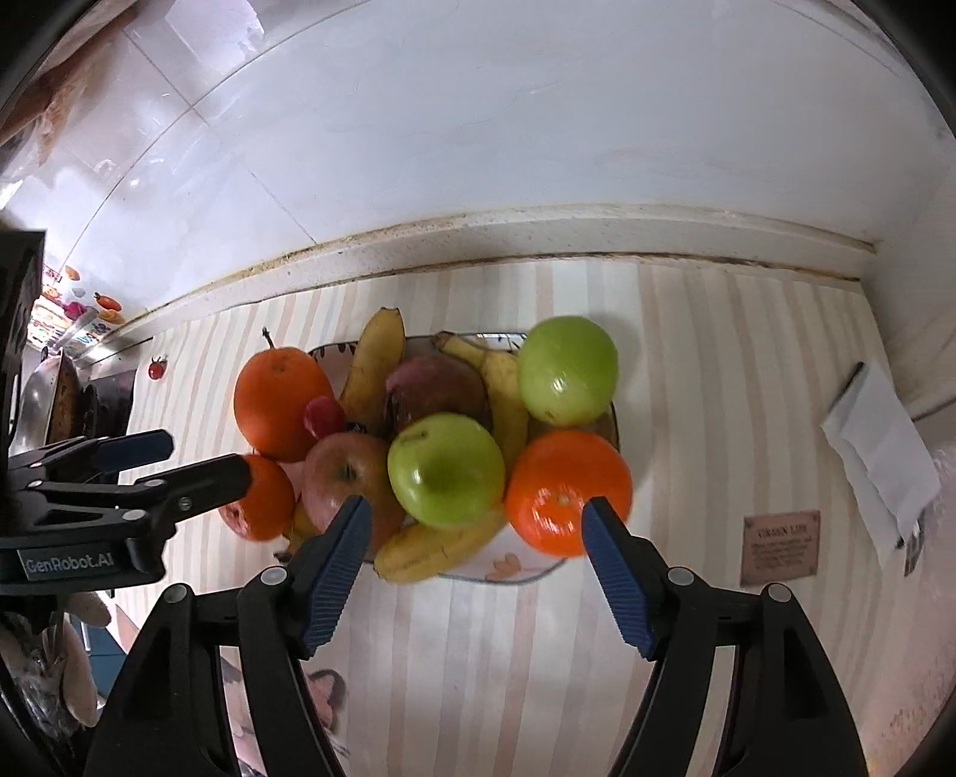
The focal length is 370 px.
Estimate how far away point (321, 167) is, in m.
0.214
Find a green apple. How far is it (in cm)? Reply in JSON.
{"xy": [446, 465], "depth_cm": 16.1}
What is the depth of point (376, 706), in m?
0.209
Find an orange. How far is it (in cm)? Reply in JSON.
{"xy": [569, 468], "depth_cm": 16.2}
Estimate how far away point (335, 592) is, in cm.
7.8
